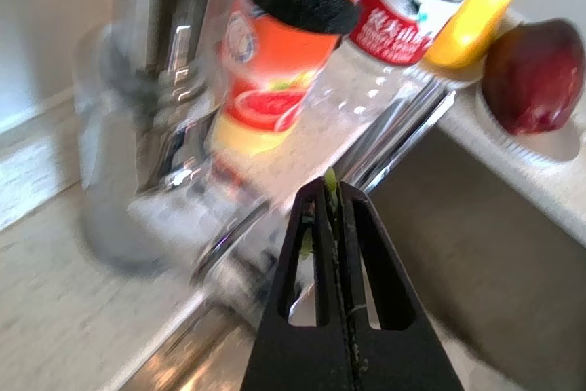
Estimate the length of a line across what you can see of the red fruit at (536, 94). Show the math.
Real size: about 9.5 cm
Edges: (525, 24), (543, 133)
Size in the image = sqrt((543 - 525)^2 + (133 - 24)^2) = 110 px
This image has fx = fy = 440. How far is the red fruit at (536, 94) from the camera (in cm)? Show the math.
Depth = focal length * real size / size in the image = 440 * 9.5 / 110 = 38.0 cm
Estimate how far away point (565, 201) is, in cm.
36.1
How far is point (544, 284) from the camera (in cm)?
41.1
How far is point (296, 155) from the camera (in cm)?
29.8
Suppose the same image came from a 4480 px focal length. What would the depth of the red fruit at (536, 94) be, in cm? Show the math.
Depth = focal length * real size / size in the image = 4480 * 9.5 / 110 = 386.9 cm
